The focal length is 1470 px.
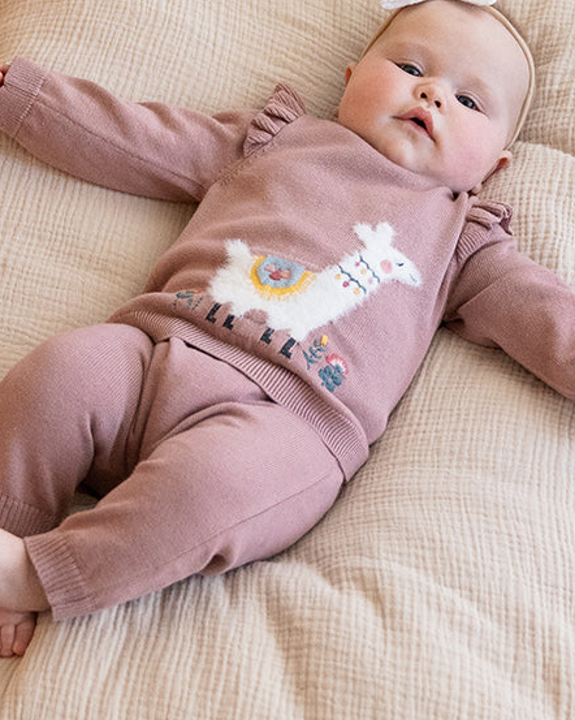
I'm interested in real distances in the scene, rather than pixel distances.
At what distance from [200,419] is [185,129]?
1.06 feet

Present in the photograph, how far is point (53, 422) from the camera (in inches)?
44.5

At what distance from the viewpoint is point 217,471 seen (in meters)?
1.09

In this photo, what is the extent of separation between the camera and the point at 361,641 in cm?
109

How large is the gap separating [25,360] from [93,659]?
240mm

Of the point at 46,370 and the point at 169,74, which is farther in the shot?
the point at 169,74

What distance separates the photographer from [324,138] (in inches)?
51.9

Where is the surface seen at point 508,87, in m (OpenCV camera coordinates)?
(0.20, -0.25, 1.34)

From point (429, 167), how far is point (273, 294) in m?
0.20

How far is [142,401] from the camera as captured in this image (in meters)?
1.18

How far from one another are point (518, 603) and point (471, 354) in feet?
0.79

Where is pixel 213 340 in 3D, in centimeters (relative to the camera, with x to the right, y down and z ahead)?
(-6, -2, 120)

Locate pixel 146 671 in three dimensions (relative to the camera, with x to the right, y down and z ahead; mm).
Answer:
(-102, 225, 1090)

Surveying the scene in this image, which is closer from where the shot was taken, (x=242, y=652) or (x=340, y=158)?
(x=242, y=652)

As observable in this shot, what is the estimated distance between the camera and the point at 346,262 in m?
1.23

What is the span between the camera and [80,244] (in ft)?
4.38

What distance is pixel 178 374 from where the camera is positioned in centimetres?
116

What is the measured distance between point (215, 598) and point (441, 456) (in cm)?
22

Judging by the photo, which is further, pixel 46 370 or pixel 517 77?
pixel 517 77

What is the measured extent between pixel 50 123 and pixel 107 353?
10.3 inches

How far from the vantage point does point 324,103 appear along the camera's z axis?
1.45 metres
